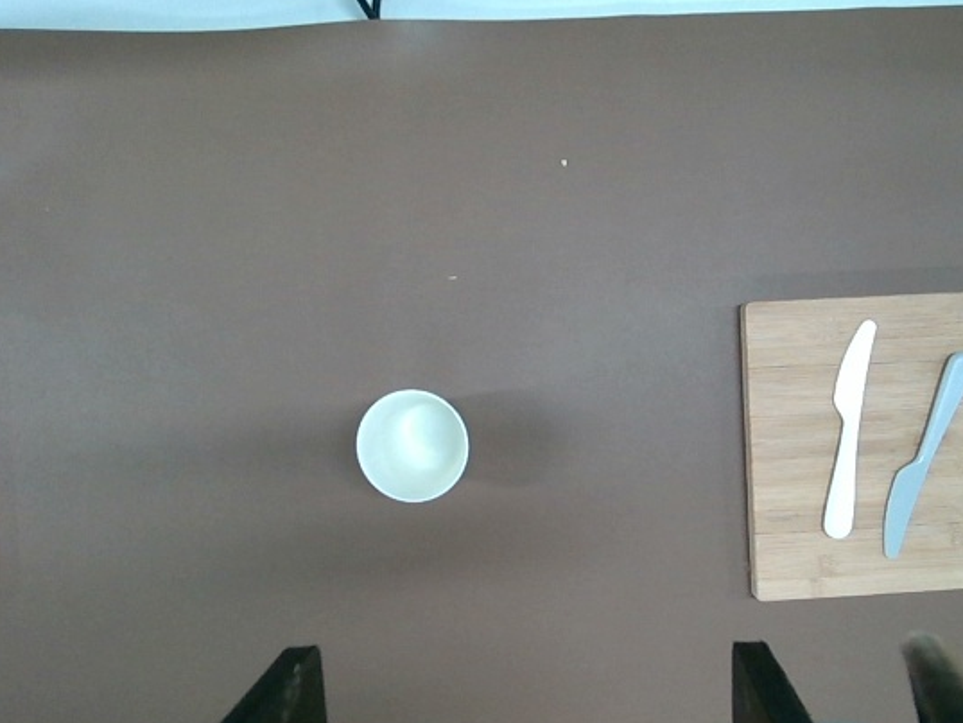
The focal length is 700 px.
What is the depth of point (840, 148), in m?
0.554
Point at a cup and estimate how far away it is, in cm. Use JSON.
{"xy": [411, 435], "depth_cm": 52.6}
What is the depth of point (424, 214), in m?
0.546
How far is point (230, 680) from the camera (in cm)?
55.2
